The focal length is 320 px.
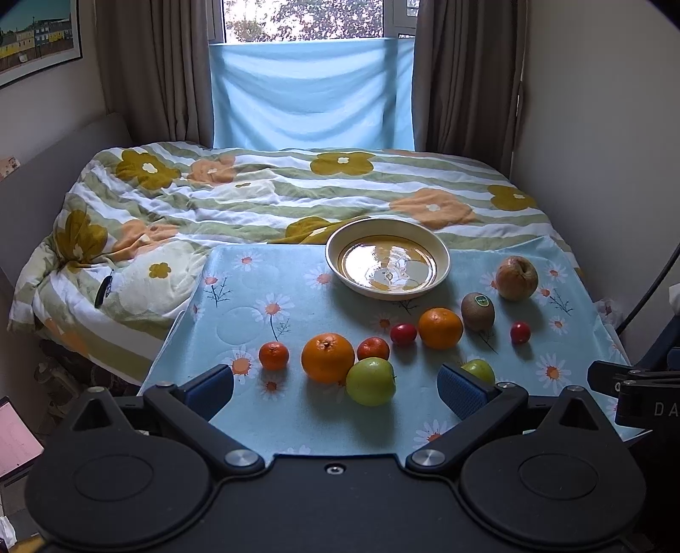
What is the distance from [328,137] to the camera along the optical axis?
62.73 inches

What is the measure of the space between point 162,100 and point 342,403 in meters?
1.740

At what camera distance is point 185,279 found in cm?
78.0

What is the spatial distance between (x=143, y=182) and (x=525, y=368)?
136.9cm

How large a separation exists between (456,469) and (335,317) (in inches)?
14.88

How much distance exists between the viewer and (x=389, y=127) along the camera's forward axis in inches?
61.44

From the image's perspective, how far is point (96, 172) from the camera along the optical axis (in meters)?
0.948

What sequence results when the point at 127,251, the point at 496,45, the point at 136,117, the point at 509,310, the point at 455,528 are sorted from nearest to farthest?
the point at 455,528
the point at 509,310
the point at 127,251
the point at 496,45
the point at 136,117

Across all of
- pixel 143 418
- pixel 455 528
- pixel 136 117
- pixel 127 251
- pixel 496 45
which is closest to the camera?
pixel 455 528

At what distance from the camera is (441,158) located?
1.312m

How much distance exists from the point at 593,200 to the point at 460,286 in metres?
0.862

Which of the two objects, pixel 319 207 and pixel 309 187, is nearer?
pixel 319 207

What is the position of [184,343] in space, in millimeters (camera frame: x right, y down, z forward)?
(-203, 65, 391)

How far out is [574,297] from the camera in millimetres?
446

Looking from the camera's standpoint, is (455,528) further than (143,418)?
No

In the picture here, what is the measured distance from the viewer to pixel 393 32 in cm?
118.4

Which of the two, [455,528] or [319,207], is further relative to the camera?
[319,207]

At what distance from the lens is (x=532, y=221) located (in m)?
0.896

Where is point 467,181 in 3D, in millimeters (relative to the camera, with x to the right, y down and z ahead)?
(544, -470, 1164)

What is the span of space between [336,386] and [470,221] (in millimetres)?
804

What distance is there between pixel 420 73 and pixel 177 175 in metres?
1.236

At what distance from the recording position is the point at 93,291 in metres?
0.754

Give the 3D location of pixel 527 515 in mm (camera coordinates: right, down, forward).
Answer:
(34, 39, 38)
